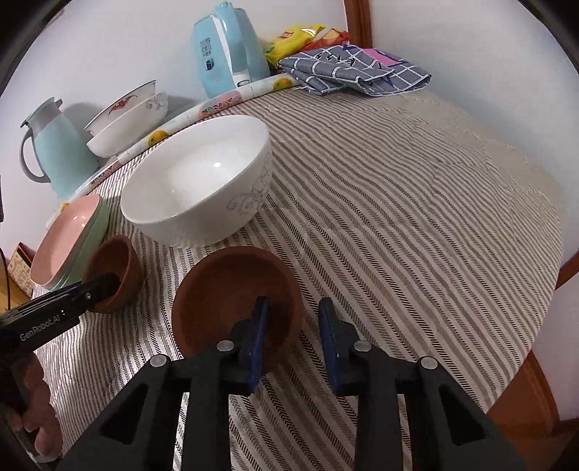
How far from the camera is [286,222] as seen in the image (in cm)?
16.6

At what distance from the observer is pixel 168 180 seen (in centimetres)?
16.8

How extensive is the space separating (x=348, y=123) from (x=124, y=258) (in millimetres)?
283

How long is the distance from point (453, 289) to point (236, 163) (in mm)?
189

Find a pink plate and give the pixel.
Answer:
[61,239]

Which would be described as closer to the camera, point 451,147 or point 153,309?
point 153,309

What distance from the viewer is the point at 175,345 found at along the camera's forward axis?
12.4 cm

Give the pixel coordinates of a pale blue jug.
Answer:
[54, 148]

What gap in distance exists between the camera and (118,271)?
0.493ft

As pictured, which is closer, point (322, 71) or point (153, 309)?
point (153, 309)

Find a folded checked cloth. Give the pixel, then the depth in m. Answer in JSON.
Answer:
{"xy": [354, 69], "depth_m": 0.278}

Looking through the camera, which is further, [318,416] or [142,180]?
[142,180]

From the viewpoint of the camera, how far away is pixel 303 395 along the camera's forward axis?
10.2 centimetres

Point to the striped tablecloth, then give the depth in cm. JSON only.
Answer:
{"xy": [397, 217], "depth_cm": 15.5}

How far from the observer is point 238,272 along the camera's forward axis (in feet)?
0.405

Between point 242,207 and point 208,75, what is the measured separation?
0.395m

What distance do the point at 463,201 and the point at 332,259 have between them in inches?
5.47

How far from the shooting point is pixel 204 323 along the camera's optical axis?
0.114 m

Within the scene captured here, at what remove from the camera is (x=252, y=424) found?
0.094 metres

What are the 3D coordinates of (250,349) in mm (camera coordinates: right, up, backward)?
(-16, -37, -74)

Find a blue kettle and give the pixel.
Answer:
(227, 47)

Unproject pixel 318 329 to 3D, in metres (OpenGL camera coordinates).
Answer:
(0.014, -0.047, -0.121)
